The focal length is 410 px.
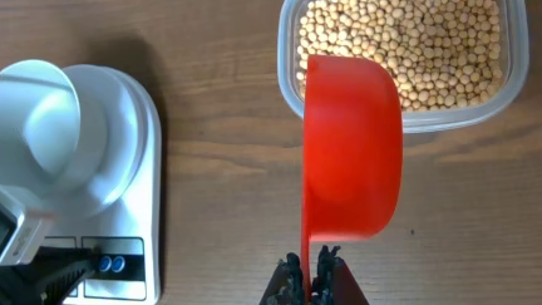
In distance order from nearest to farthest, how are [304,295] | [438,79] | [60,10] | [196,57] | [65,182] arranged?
[304,295] < [438,79] < [65,182] < [196,57] < [60,10]

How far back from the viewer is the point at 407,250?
308 millimetres

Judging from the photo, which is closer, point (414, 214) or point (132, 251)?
point (414, 214)

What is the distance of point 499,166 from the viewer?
11.58 inches

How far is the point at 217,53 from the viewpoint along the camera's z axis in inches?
15.25

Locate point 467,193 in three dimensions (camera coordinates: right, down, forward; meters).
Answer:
(0.149, 0.031, 0.299)

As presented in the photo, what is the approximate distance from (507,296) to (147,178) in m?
0.302

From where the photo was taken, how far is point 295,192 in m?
0.343

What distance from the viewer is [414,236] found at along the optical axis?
1.008 feet

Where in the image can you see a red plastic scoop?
(350, 149)

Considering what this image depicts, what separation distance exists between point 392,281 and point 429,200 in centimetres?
6.9

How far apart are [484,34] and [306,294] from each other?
0.815 feet

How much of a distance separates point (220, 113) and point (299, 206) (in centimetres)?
11.3

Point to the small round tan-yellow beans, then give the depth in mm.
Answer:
(429,37), 276 mm

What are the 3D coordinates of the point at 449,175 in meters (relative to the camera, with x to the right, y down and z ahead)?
(0.138, 0.017, 0.305)

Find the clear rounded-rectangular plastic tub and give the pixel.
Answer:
(516,37)

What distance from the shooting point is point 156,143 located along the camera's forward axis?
1.226ft

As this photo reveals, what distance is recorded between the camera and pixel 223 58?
38.4cm

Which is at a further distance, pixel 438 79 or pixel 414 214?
pixel 414 214

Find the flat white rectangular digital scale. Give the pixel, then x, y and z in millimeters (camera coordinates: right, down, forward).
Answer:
(143, 162), at (-112, 9, 368)

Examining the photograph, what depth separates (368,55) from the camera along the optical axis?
282 mm
